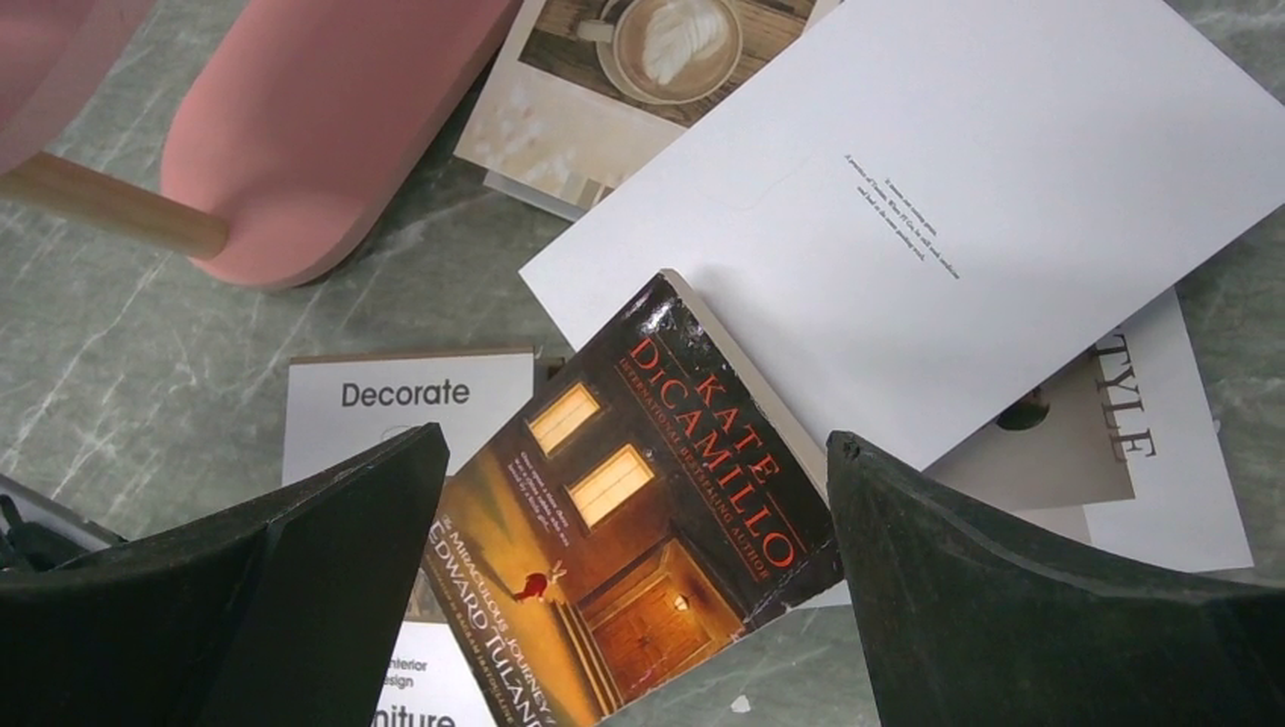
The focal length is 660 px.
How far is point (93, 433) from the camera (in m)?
0.471
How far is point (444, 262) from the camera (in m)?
0.418
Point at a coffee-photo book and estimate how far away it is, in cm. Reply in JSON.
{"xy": [612, 71], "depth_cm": 34.2}
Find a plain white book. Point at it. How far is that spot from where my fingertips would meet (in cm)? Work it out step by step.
Where the fingertips would meet: pixel (628, 443), depth ≈ 14.9 cm
Plain white book: pixel (1055, 137), depth ≈ 25.9 cm
Forward = object depth - fingertip depth = 25.9 - 14.9 = 11.0 cm
Right of the fingertips ≈ 16.5 cm
Down from the fingertips ≈ -10.7 cm
Straight-line distance = √(forward² + right² + down²) = √(11.0² + 16.5² + (-10.7)²) = 22.5 cm
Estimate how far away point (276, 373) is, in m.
0.439
